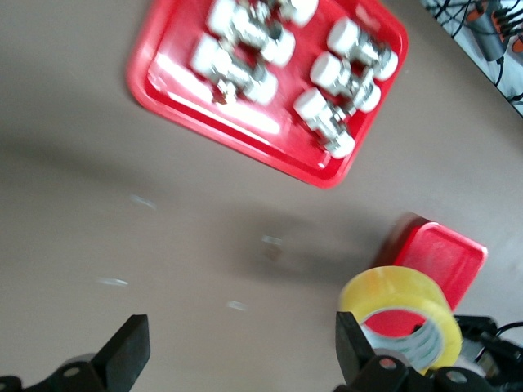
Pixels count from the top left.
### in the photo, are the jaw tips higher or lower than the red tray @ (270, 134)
Lower.

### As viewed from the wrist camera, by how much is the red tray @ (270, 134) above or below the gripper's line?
Up by 5.1 in.

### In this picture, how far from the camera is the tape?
12.8 in.

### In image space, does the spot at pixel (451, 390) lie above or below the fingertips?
Below.

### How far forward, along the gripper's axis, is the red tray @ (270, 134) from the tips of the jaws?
12.2 in.

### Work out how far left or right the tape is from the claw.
Right by 5.5 in.

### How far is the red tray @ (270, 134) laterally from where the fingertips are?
Right by 0.7 in.

